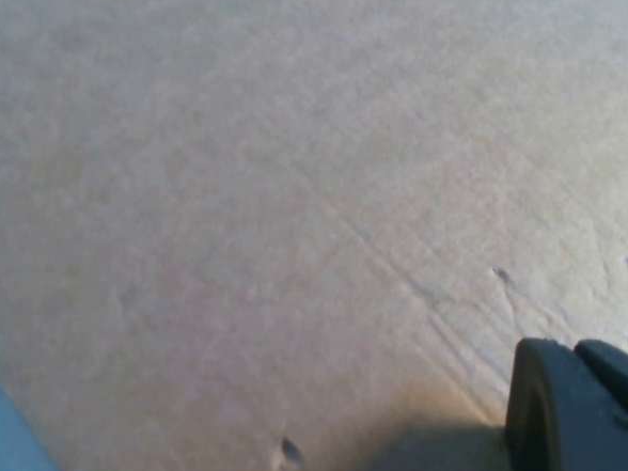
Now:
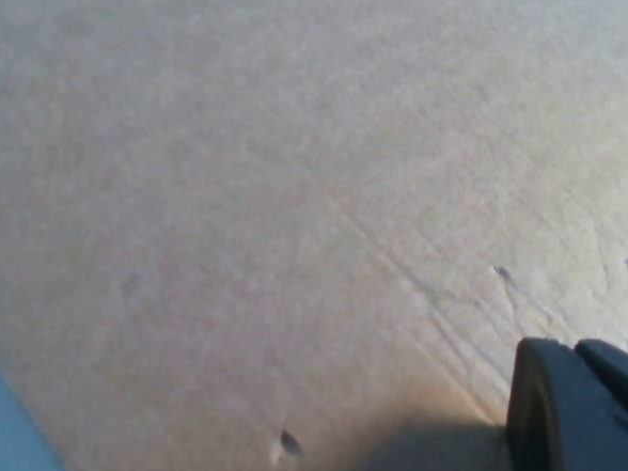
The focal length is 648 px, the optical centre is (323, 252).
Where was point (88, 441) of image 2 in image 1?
[89, 453]
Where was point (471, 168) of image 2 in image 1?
[469, 170]
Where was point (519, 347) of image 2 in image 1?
[518, 348]
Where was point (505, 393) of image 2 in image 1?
[505, 395]
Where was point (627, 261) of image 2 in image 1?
[627, 259]
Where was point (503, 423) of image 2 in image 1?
[503, 425]
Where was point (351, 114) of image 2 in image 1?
[348, 120]
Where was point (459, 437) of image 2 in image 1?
[460, 440]
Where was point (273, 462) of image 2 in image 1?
[274, 470]
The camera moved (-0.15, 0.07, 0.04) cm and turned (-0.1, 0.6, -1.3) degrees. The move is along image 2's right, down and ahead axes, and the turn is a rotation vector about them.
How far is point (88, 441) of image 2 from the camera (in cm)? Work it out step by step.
In image 1: (89, 453)
Lens distortion: small
Without the rotation = (89, 453) rotated by (0.1, -0.6, 1.3) degrees = (77, 447)
Parallax in x = 77 - 88 = -11 px
Pixels from centre = 77 - 323 = -246 px
Depth = (focal length * move right - pixels from centre * move ahead) / parallax = (648 * (-0.15) - (-246) * 0.04) / (-11) = (-97.2 - (-9.84)) / (-11) = -87.36 / (-11) = 7.9 cm
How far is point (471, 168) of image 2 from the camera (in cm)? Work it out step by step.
In image 1: (469, 170)
Lens distortion: small
Without the rotation = (469, 170) rotated by (0.1, -0.6, 1.3) degrees = (464, 172)
Parallax in x = 464 - 471 = -7 px, too small to triangulate
Estimated depth: about 12.6 cm
